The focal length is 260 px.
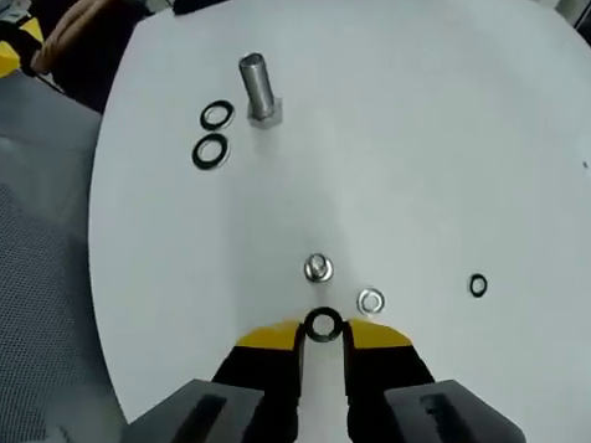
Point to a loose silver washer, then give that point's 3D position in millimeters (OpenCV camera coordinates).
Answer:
(370,302), at (52, 58, 175)

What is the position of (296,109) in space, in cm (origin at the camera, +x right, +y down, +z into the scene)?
(0.0, -10.0, 22.2)

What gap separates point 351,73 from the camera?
229mm

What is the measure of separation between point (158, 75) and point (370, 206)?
298 mm

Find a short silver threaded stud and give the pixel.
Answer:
(318, 269)

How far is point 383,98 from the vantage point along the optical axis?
0.714ft

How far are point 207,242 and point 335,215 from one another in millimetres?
101

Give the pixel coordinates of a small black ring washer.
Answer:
(323,324)

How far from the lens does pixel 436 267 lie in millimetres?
175

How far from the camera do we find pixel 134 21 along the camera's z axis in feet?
1.944

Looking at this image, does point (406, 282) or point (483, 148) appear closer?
point (406, 282)

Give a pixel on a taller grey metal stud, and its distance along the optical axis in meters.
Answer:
[258,91], 0.181 meters

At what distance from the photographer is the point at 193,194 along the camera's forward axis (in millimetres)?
210

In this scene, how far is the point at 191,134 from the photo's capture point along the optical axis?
0.227m

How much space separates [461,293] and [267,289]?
0.482 feet

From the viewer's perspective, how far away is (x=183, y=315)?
7.27 inches

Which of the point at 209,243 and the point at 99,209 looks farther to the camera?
the point at 99,209

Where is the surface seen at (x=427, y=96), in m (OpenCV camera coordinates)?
(0.130, -0.123, 0.215)

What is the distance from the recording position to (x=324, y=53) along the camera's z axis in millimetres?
240

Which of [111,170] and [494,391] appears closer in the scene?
[494,391]

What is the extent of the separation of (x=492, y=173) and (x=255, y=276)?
0.736ft
